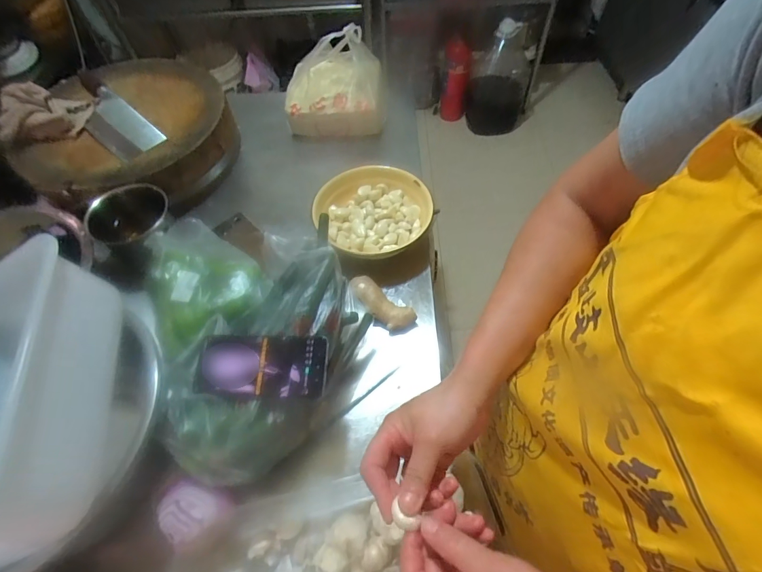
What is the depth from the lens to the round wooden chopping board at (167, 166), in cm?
83.9
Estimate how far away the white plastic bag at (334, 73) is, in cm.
89.8
